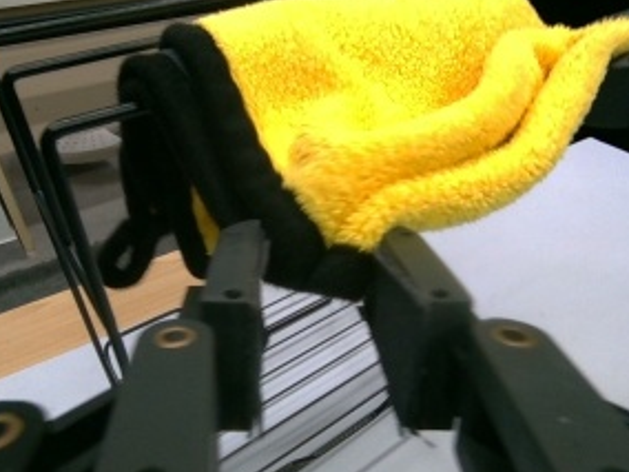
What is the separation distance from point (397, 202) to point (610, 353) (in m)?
0.39

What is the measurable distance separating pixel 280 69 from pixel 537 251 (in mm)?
442

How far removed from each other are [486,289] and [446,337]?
411mm

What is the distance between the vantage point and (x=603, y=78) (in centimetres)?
14.9

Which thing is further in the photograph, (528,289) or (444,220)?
(528,289)

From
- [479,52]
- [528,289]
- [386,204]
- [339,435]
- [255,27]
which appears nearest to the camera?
[386,204]

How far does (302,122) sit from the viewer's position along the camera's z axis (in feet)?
0.47

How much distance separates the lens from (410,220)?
10.5cm

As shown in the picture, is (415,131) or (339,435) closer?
(415,131)

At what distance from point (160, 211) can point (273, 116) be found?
0.04 meters

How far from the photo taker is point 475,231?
1.743ft

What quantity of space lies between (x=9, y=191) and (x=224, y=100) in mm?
1358

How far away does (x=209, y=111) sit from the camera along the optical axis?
0.349 ft

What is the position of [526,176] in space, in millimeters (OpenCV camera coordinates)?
(56, -16, 134)

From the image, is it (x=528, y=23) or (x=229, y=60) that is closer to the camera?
(x=229, y=60)

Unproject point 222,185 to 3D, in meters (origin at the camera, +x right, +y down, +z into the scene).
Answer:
(-0.021, -0.012, 0.107)

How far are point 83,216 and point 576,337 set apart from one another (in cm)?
142.8

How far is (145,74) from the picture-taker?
10.5 centimetres

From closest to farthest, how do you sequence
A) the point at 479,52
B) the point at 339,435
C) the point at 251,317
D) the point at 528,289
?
the point at 251,317 → the point at 479,52 → the point at 339,435 → the point at 528,289

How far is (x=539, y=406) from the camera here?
0.181 ft

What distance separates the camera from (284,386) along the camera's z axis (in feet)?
1.19

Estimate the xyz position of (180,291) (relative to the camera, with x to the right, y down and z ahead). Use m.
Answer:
(-0.128, 0.053, 0.447)

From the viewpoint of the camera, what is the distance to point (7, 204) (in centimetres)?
121.0
